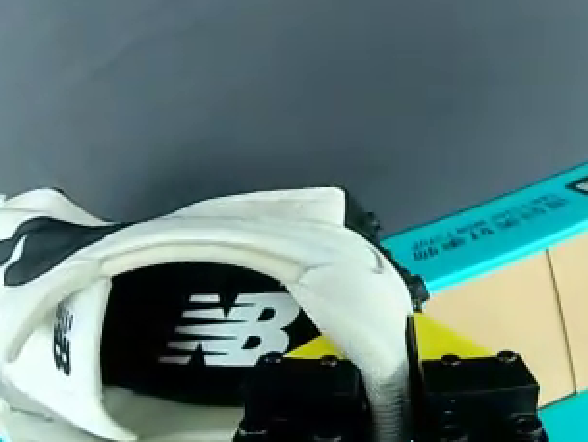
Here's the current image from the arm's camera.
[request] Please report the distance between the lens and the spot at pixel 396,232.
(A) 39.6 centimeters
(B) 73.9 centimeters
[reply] A
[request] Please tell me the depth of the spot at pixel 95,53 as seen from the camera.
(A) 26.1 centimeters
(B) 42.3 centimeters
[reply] B
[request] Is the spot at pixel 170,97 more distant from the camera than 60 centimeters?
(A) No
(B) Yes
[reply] A
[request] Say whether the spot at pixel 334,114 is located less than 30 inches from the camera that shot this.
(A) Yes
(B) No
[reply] A
